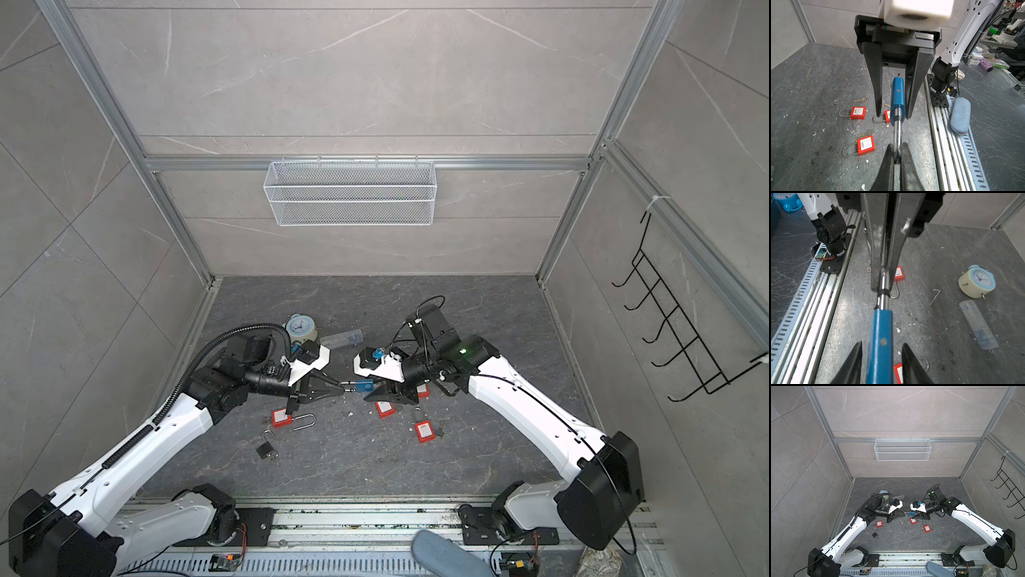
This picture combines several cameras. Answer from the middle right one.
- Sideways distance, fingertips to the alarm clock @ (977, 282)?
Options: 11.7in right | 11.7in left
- 11.7in right
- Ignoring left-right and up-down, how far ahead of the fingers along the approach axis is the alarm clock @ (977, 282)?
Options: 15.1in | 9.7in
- 9.7in
